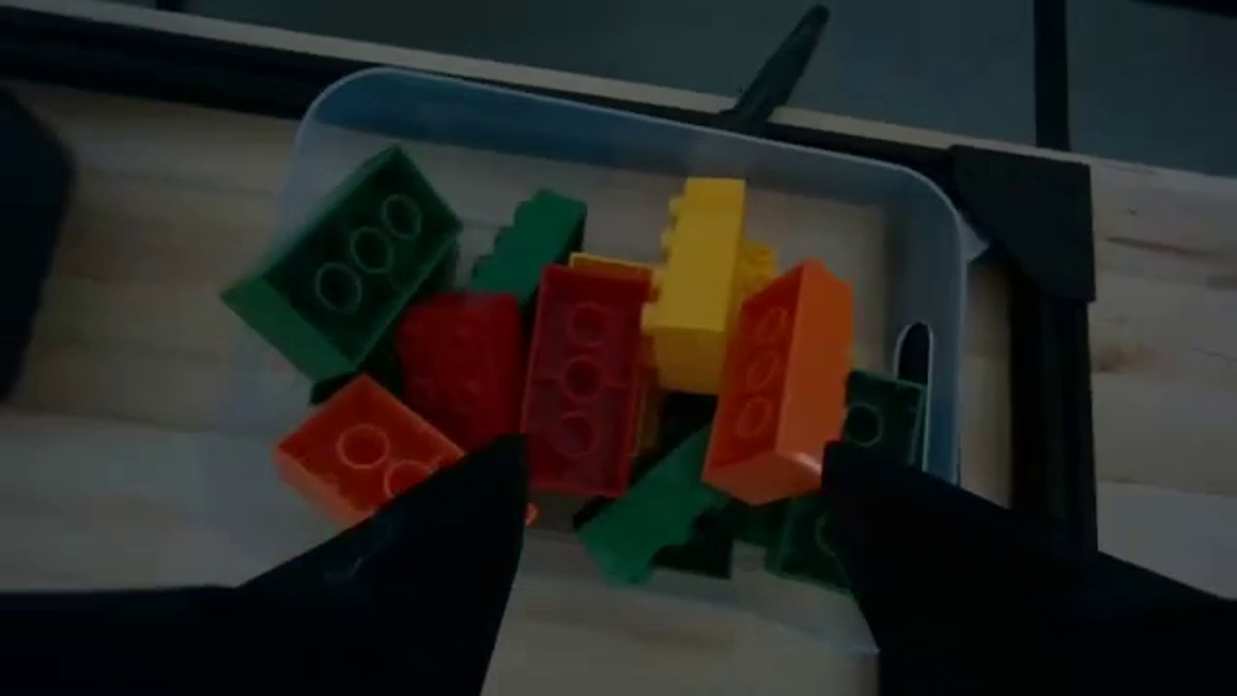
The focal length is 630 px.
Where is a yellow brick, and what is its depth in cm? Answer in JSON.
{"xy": [702, 242], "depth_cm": 18.8}
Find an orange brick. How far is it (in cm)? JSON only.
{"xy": [787, 350], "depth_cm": 16.5}
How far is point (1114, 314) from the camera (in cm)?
27.1
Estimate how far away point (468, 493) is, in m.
0.080
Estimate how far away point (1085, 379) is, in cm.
24.5
